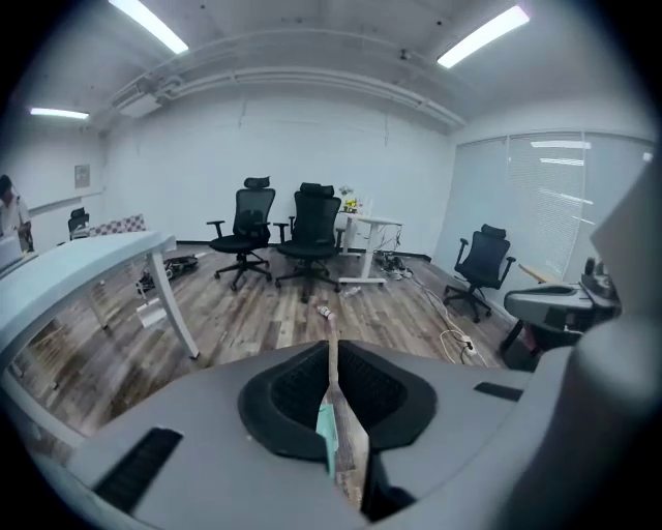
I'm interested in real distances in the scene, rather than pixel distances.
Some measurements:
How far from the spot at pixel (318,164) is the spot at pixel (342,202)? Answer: 0.78 m
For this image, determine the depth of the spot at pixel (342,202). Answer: 2.27 m
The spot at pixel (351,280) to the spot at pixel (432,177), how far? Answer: 2.56 m
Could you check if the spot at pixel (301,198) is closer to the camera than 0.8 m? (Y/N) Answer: N
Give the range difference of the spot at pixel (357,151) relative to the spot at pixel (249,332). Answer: 1.25 m
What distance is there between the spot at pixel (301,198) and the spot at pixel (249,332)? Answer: 1.52 m
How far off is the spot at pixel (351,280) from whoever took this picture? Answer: 1.73 m
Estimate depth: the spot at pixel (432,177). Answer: 2.41 m
